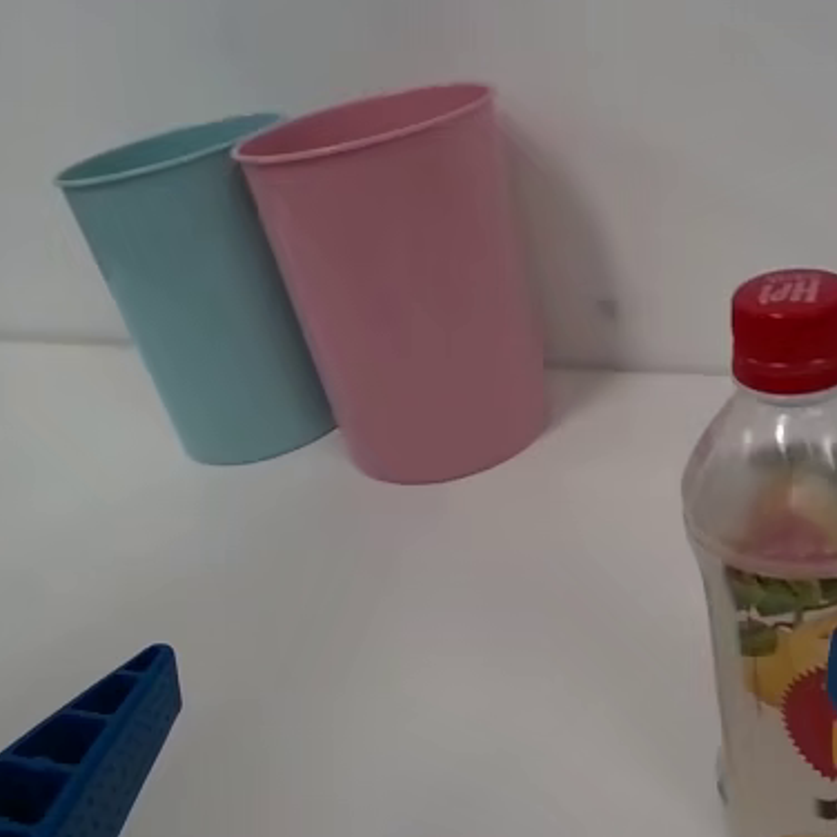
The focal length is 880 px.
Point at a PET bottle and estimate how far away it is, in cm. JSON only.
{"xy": [804, 586], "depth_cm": 22.9}
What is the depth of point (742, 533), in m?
0.234
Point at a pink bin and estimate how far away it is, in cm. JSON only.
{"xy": [404, 283], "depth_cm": 50.3}
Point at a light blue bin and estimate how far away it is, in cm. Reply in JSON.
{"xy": [188, 292], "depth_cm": 57.8}
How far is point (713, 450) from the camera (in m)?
0.246
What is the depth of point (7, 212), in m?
0.913
